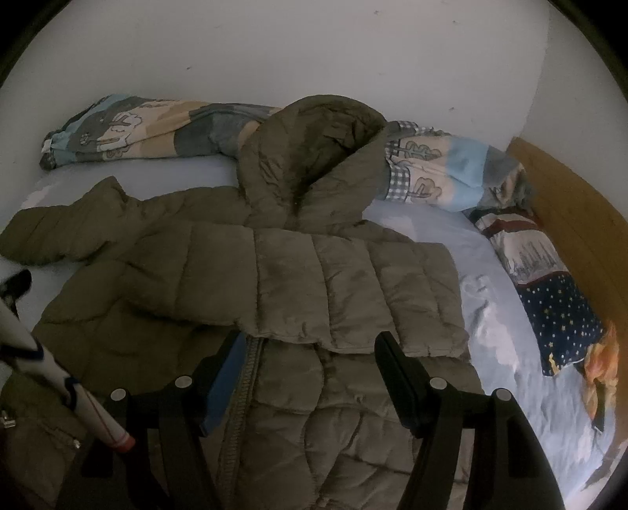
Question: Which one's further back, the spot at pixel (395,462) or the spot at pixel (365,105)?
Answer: The spot at pixel (365,105)

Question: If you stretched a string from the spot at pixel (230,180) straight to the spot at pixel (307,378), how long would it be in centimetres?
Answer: About 44 cm

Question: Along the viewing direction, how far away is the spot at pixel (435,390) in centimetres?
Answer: About 7 cm

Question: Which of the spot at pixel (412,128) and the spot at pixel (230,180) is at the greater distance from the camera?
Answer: The spot at pixel (412,128)

